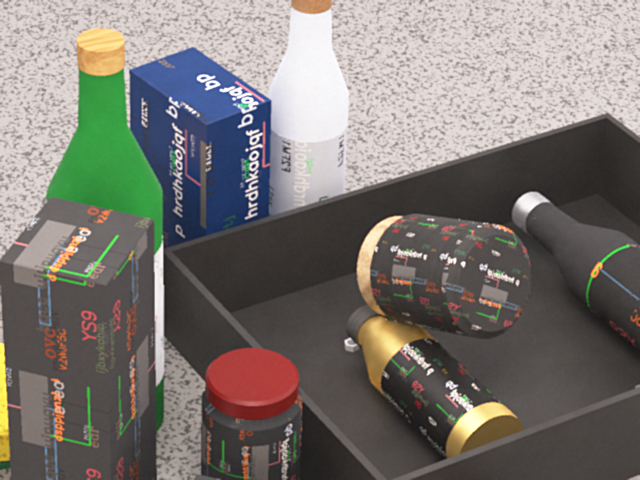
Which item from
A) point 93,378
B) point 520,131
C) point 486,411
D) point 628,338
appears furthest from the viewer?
point 520,131

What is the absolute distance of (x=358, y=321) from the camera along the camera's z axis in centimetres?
166.6

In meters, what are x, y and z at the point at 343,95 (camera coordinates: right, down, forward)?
(0.017, -0.107, 1.723)

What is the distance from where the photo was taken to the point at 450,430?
1563 mm

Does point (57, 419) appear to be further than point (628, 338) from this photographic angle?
No

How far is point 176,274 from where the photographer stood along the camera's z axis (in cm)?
166.0

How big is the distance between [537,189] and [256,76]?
30.9cm

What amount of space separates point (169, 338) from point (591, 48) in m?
0.57

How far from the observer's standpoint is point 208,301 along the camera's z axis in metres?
1.62

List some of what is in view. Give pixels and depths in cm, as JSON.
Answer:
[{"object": "box", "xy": [202, 143], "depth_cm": 166.0}]

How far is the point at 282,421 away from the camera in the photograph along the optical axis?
1485mm

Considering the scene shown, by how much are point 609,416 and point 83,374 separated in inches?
14.06

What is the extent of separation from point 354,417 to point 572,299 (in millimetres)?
223

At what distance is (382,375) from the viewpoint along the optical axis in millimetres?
1622

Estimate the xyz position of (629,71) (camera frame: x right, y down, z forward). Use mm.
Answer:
(272, -148, 2053)

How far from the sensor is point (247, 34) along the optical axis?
6.845 ft

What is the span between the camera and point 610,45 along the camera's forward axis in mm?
2091

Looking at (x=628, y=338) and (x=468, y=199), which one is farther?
(x=468, y=199)
